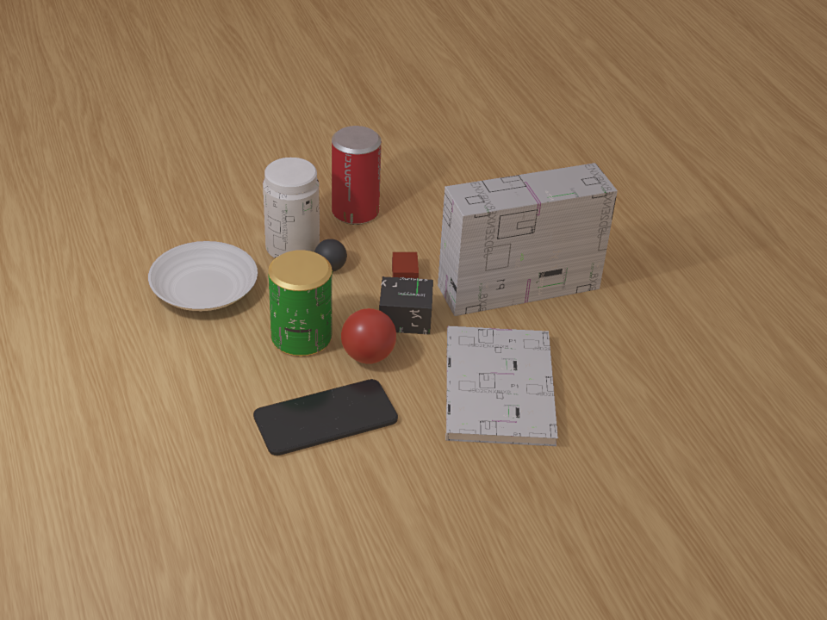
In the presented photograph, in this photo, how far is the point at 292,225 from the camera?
1.571 meters

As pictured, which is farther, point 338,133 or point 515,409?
point 338,133

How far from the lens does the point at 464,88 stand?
198.0cm

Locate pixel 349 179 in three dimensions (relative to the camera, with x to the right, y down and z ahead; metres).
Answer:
(-0.085, -0.173, 1.635)

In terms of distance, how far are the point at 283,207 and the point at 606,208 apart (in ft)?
1.320

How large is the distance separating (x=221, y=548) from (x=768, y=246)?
87.5 cm

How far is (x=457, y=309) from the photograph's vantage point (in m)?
1.542

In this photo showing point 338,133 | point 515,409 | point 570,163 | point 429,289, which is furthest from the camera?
point 570,163

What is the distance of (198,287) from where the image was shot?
1564mm

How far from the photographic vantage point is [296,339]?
145.8cm

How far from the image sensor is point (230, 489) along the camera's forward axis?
51.80 inches

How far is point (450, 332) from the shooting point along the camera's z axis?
150.4 cm

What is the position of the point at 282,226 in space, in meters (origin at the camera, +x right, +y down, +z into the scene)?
(-0.168, -0.106, 1.574)

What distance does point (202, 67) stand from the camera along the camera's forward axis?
1994 millimetres

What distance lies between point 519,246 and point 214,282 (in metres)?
0.392

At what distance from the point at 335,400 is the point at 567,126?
70.8cm

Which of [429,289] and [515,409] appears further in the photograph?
[429,289]
